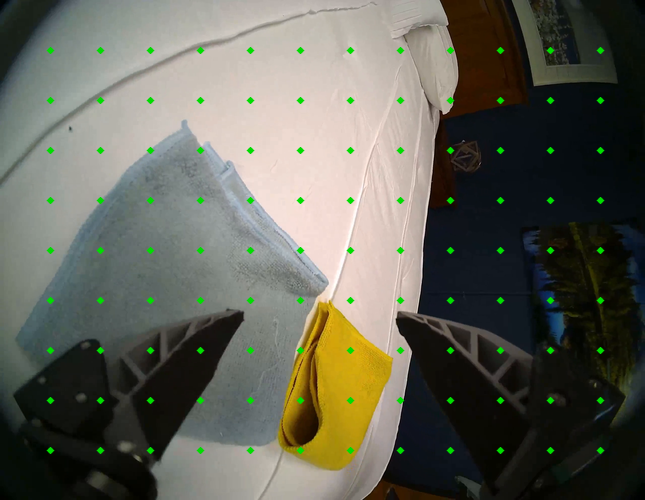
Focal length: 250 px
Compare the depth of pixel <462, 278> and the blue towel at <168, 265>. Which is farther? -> Pixel <462, 278>.
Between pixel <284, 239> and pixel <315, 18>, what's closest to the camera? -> Pixel <284, 239>.
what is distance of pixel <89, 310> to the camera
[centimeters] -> ~8 cm.
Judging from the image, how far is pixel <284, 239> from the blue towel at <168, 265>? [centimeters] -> ~8 cm.
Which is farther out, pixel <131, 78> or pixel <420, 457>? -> Pixel <420, 457>.
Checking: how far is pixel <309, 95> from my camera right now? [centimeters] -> ~28 cm.
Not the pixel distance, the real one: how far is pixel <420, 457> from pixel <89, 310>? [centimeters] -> ~132 cm.
